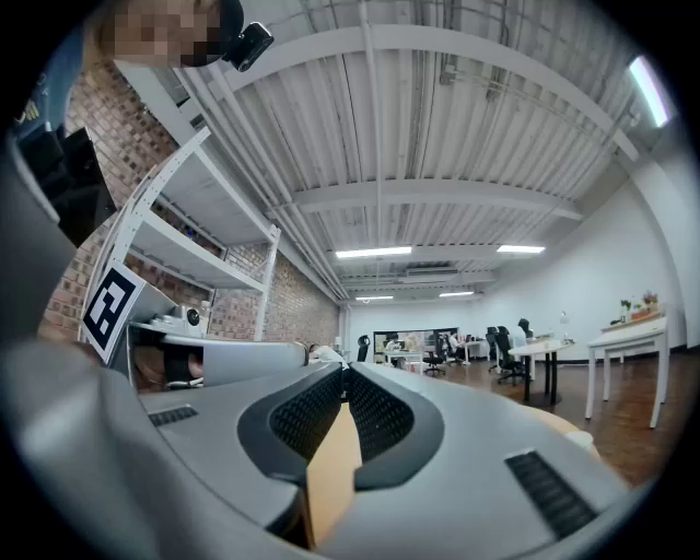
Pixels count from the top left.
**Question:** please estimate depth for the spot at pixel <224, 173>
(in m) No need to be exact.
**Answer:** Roughly 1.21 meters.

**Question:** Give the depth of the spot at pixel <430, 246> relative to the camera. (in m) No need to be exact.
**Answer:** Roughly 3.02 meters.

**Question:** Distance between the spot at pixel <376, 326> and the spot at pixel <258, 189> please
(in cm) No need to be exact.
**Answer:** Roughly 417 centimeters.

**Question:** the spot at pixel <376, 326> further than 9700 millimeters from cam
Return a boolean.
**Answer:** False

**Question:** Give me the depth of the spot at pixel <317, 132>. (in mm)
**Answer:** Roughly 1234 millimeters.

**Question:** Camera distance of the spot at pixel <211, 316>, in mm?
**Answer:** Roughly 1141 millimeters.

